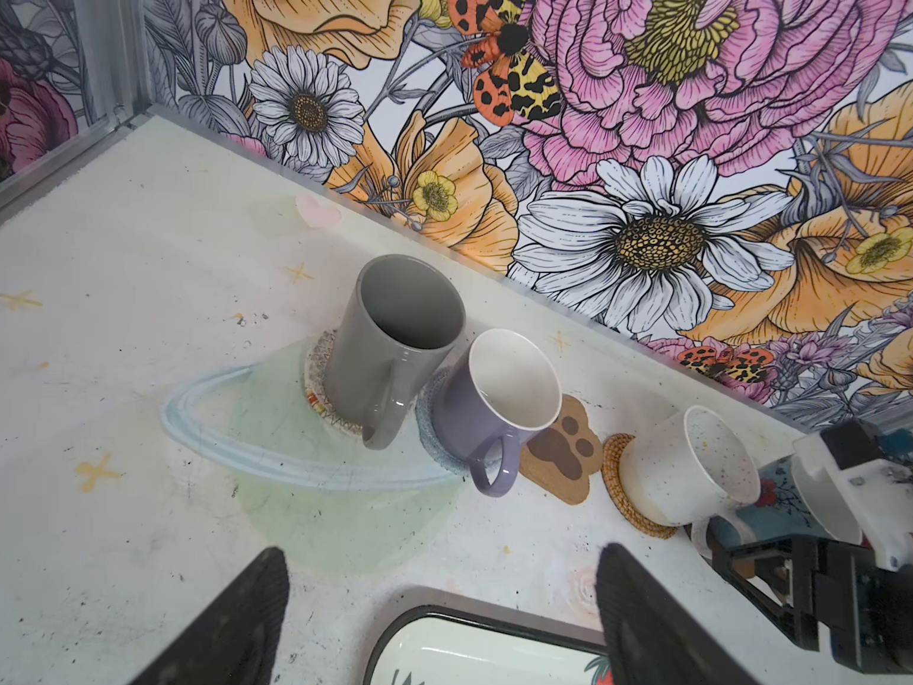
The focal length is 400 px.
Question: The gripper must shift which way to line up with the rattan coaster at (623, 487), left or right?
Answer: For the rattan coaster at (623, 487), it's right.

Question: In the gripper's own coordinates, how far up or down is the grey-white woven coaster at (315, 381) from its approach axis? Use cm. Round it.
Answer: Move 9 cm down.

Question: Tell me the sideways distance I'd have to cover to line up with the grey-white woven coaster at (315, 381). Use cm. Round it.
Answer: About 11 cm to the left.

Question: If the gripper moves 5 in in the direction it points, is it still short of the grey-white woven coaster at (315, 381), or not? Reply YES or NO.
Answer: YES

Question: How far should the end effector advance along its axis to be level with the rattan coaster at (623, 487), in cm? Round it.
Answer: About 25 cm along the axis.

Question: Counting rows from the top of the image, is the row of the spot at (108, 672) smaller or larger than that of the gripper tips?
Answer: The row number is larger for the spot at (108, 672).

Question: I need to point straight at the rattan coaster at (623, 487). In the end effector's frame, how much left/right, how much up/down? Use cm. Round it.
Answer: Move the gripper 19 cm to the right and 23 cm down.

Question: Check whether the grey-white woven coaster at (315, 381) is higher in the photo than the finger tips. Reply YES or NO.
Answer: YES.

